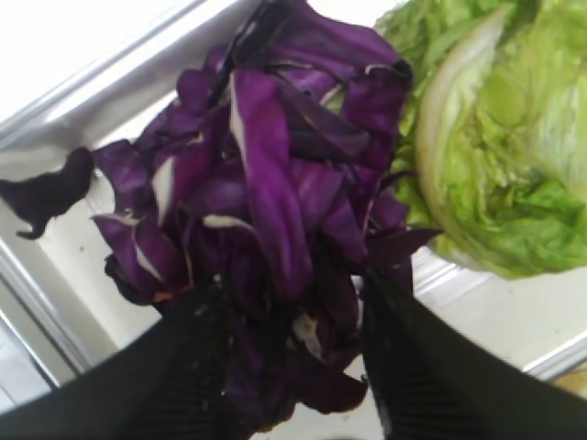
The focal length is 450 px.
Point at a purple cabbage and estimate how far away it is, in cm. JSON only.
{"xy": [258, 187], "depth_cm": 12.7}
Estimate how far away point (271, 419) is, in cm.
15.2
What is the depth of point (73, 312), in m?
0.168
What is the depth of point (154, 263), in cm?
13.4
